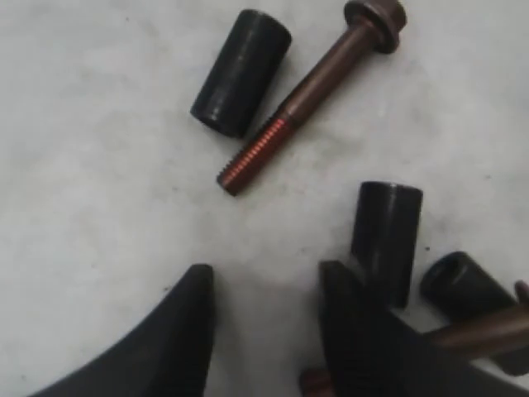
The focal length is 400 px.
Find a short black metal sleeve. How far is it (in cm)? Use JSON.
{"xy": [386, 241], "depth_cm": 11.6}
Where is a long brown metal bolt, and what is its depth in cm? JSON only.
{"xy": [310, 95], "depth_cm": 12.1}
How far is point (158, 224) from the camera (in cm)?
12.8
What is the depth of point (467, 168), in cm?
13.5
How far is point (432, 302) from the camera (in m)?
0.122
